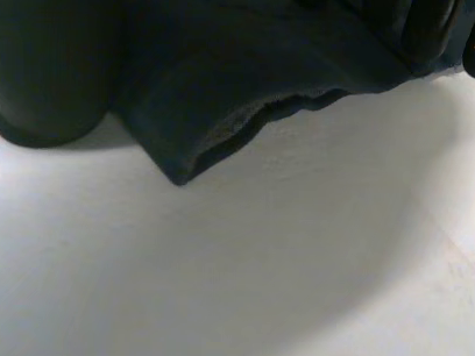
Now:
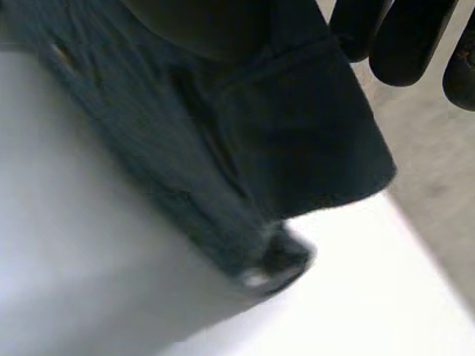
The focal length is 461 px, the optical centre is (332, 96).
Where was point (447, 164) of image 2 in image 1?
out of view
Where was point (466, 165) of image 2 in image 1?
out of view
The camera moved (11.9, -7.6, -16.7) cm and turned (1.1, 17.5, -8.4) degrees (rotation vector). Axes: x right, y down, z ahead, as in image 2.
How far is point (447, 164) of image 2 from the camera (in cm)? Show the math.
In image 1: out of view, so can't triangulate
Depth by eye ~ 73.1 cm
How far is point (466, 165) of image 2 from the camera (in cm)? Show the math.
In image 1: out of view, so can't triangulate
Depth by eye ~ 71.7 cm
